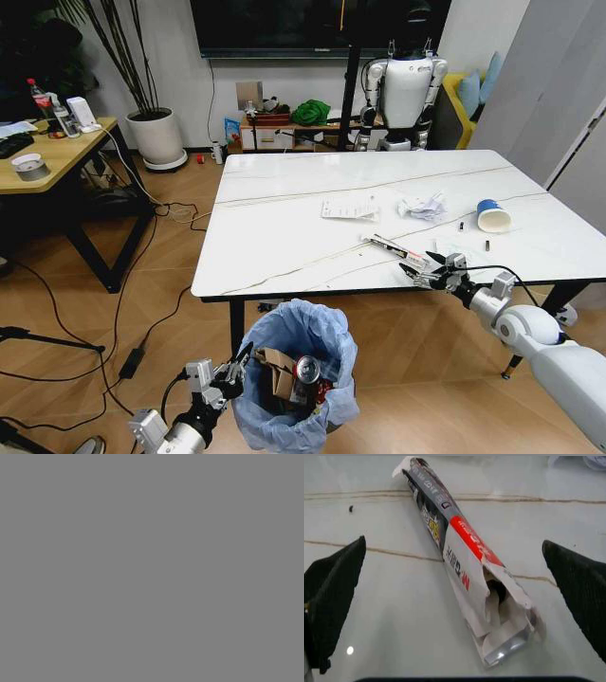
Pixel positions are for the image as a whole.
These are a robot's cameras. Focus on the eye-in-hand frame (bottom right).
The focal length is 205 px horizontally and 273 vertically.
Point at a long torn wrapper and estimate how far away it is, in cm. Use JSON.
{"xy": [459, 546], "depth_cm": 11.5}
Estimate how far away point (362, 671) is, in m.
0.099
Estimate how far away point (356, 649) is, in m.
0.106
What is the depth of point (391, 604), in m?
0.124
